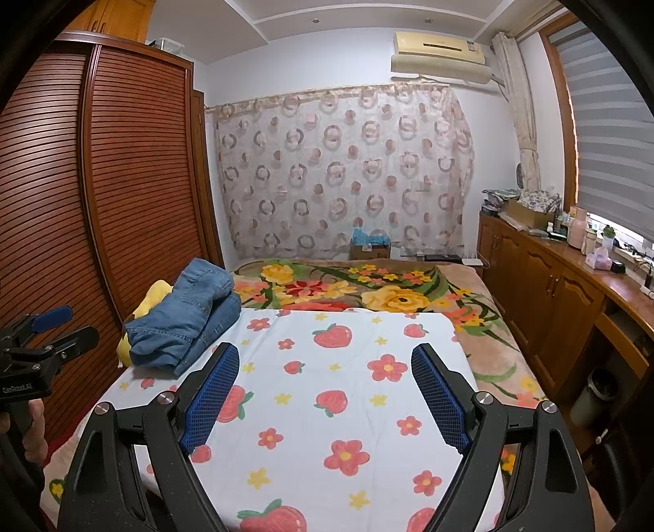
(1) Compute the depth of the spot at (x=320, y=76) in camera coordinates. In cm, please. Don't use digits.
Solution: One hundred eighty-one centimetres
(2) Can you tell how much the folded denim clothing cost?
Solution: No, the photo doesn't show its price
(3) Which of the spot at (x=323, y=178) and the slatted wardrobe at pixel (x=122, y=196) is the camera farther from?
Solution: The spot at (x=323, y=178)
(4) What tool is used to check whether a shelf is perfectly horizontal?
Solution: A spirit level
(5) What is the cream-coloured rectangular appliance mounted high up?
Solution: An air conditioner
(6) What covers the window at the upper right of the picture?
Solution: A striped grey blind
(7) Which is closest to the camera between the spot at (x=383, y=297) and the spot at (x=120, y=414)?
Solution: The spot at (x=120, y=414)
